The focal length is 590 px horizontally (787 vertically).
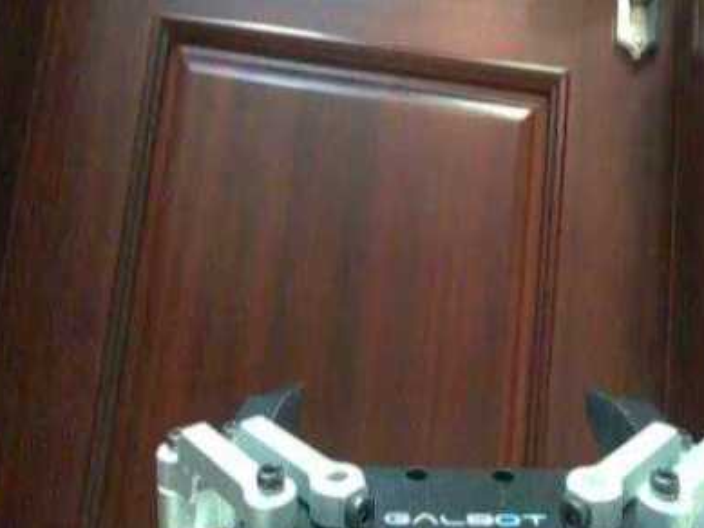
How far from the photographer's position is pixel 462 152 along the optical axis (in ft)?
1.973

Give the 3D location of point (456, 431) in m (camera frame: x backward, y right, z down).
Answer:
(-0.583, 0.106, 0.124)

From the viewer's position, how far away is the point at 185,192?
631 mm

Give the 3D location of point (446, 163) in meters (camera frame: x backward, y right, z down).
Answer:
(-0.603, 0.100, -0.079)

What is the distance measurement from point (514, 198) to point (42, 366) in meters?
0.492

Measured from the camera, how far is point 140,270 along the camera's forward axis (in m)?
0.629

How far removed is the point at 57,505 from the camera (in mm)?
618

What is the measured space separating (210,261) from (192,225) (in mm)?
35

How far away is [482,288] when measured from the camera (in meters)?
0.589

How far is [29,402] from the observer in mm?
626

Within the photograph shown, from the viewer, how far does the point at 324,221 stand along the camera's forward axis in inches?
24.13

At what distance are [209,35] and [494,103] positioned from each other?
1.022 feet

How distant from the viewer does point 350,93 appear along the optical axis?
62.0cm

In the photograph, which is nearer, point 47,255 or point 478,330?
point 478,330

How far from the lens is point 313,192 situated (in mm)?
617

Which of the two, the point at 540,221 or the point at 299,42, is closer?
the point at 540,221

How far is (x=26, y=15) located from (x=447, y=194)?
0.450 metres

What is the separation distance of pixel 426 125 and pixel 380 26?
96mm

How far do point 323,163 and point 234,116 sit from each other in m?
0.102

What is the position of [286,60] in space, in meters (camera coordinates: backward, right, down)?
(-0.629, -0.067, -0.164)
